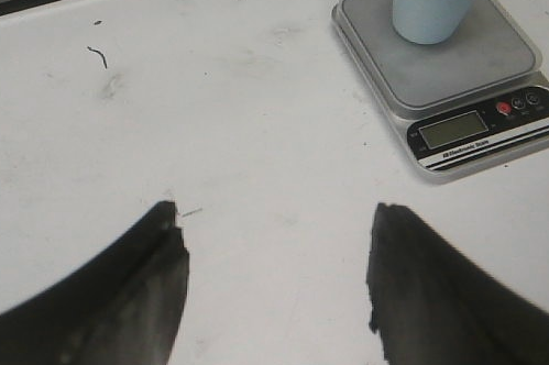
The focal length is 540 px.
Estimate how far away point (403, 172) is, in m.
0.45
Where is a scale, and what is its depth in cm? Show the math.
Pixel: (470, 103)
Edges: (382, 108), (518, 29)
Apparent span = √((518 − 382)² + (108 − 29)²) = 157 px
Physical span ≈ 14.6 cm
Distance = focal length × physical span / apparent span = 540 × 14.6 / 157 = 50.2 cm
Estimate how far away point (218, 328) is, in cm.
37.9
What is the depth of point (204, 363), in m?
0.37
